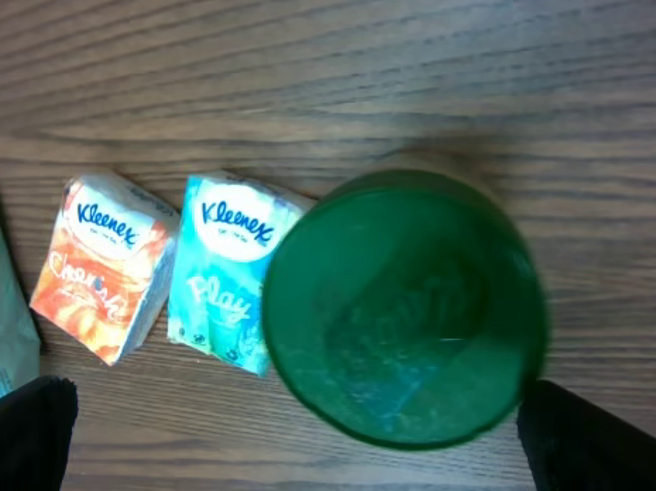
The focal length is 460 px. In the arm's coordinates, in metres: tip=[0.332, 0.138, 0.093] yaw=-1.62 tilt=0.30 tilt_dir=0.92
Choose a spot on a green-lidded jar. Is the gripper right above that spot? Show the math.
Green-lidded jar: pixel (405, 316)
Going straight down, the gripper lands at: (324, 360)
Offset right in the image: about 0.019 m
Offset up in the image: about 0.014 m
Image right, in the arm's axes = (cos(yaw), sin(yaw)) = (cos(-1.62), sin(-1.62)) = (-0.049, -0.999)
Image up, in the arm's axes = (-sin(yaw), cos(yaw)) = (0.999, -0.049)
Move = offset right * image right + offset up * image up = 0.019 * (-0.049, -0.999) + 0.014 * (0.999, -0.049) = (0.013, -0.020) m
Goal = tip + move = (0.332, 0.138) + (0.013, -0.020) = (0.345, 0.118) m
Distance to move = sqrt(0.013^2 + (-0.020)^2) = 0.024 m
Lined up (within 0.02 m)? 0.024 >= 0.02, so no
